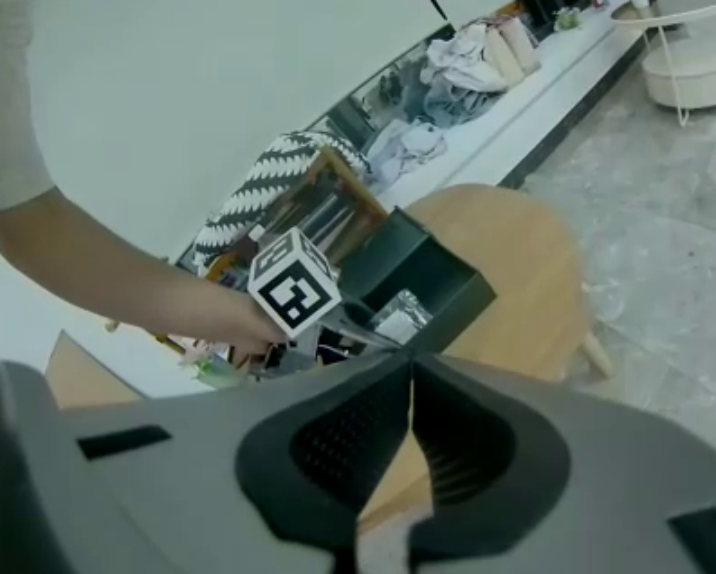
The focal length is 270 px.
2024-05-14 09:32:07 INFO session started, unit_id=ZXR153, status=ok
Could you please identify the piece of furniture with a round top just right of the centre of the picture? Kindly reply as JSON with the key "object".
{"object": "wooden stool or small table"}

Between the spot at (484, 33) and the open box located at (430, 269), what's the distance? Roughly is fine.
Approximately 100 centimeters.

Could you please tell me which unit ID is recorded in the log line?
The unit ID recorded in the log line is ZXR153.

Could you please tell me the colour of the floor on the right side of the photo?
Light grey

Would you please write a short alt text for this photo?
A gripper camera's view of a cluttered room, with a person's arm reaching in from the left.

